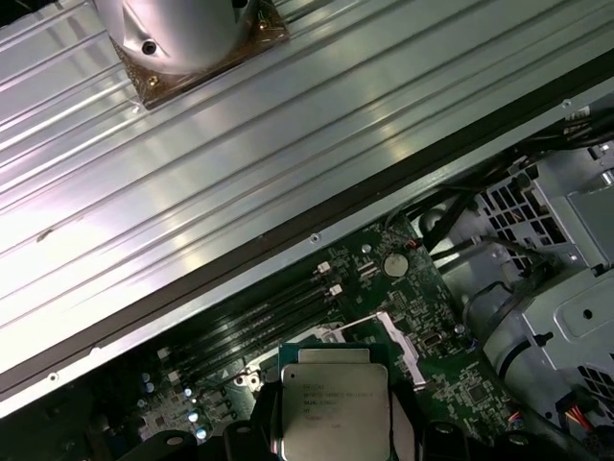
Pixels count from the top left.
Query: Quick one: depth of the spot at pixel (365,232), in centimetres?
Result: 32.7
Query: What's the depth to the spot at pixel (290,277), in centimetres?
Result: 32.3
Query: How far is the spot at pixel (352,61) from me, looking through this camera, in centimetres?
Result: 36.9
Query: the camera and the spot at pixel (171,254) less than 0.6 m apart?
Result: Yes
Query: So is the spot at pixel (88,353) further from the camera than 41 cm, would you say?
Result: No
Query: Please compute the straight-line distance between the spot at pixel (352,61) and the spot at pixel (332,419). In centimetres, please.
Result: 32.8
